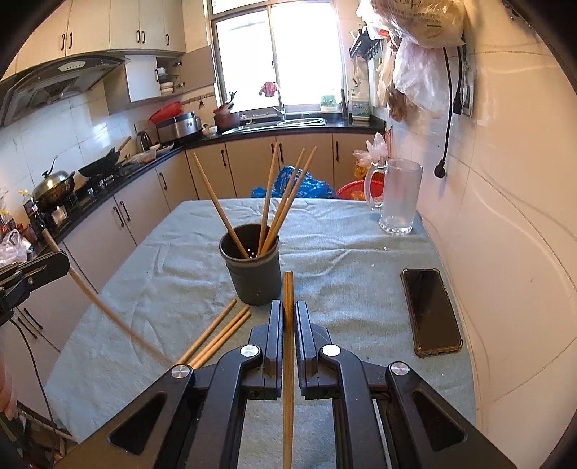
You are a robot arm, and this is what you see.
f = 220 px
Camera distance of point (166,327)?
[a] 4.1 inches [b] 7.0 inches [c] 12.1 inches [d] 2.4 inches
[c]
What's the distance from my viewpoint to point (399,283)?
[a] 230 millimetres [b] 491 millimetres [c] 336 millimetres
[c]
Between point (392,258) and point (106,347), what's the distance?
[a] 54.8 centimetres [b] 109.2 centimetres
[a]
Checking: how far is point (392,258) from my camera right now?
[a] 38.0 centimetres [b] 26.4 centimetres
[a]
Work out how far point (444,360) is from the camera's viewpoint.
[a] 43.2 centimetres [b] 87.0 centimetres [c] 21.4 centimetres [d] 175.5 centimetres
[c]
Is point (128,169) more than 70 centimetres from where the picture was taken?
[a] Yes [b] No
[a]
